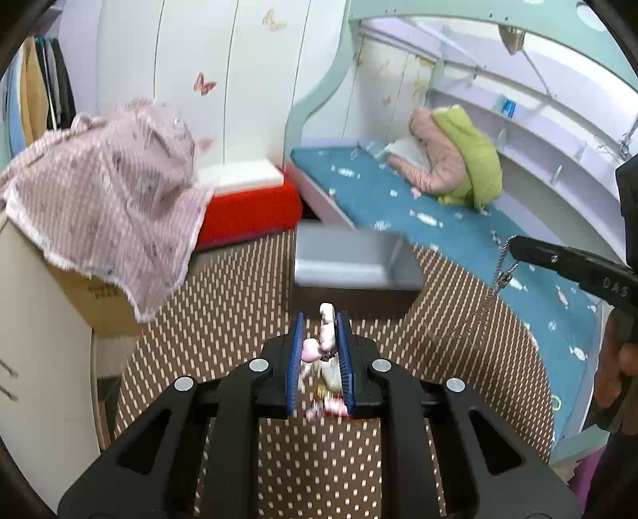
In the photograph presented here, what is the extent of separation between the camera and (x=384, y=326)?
28.3 centimetres

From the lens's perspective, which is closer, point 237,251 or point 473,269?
point 237,251

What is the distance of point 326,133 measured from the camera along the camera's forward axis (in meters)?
1.477

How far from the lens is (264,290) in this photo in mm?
300

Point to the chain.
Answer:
[485, 304]

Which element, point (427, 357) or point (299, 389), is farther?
point (427, 357)

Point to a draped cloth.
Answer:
(108, 200)

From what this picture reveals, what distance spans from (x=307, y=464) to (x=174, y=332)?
0.197 m

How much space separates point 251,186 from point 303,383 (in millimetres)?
1125

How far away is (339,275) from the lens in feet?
1.091

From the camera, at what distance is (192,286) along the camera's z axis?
0.285 metres

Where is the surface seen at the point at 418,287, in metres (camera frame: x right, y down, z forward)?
(0.107, 0.032, 0.246)

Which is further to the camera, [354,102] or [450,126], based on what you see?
[354,102]

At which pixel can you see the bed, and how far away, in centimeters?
[459,232], 103.1 centimeters

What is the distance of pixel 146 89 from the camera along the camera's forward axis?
78.2cm

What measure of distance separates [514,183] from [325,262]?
1634 mm

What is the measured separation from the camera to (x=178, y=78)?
0.842 m

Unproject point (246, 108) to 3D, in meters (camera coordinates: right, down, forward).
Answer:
(-0.406, -0.833, 1.152)

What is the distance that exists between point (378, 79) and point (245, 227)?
1327 mm

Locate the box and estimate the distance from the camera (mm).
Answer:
(351, 272), 340 mm

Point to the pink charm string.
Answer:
(325, 335)

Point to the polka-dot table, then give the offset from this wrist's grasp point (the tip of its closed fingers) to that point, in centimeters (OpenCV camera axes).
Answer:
(223,304), offset (-11.4, 2.1, 14.5)

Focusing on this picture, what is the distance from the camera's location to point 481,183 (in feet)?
3.576
